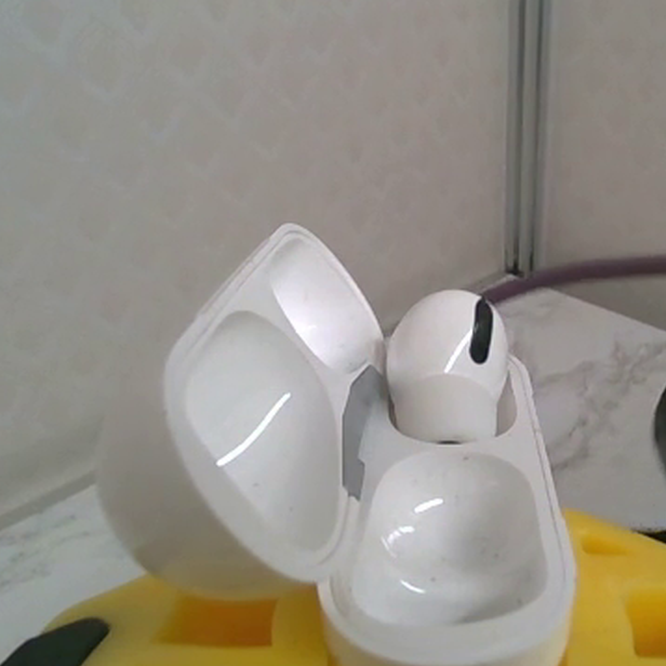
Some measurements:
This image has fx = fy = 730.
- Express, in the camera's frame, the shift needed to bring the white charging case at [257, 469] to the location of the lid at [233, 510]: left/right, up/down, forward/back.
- Left 0.1 cm, down 0.2 cm and back 0.6 cm.
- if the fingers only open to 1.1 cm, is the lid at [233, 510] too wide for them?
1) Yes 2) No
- 1) Yes
